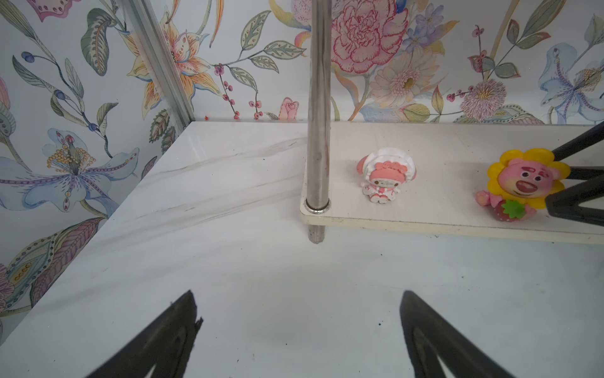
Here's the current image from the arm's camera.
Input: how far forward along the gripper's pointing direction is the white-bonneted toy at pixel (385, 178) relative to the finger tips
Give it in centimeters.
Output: approximately 13.3 cm
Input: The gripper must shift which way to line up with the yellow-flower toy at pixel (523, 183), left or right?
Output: right
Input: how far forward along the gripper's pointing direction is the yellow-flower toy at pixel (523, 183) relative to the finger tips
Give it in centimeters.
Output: approximately 11.7 cm
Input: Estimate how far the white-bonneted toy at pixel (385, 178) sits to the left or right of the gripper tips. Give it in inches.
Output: right 3.5 in
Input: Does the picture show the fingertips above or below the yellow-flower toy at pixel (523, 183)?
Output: below
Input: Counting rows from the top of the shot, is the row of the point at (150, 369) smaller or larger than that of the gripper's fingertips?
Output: larger
